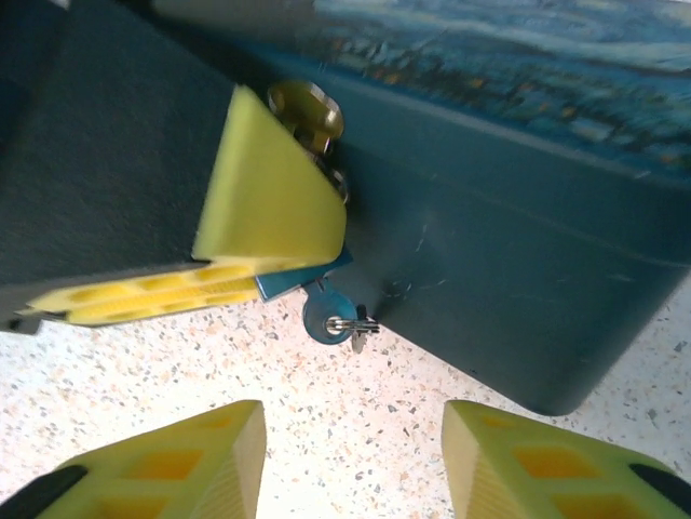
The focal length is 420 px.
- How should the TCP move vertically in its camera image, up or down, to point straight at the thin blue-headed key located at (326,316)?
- up
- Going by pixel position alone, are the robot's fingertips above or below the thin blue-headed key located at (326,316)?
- below
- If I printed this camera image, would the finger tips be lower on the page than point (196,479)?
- no
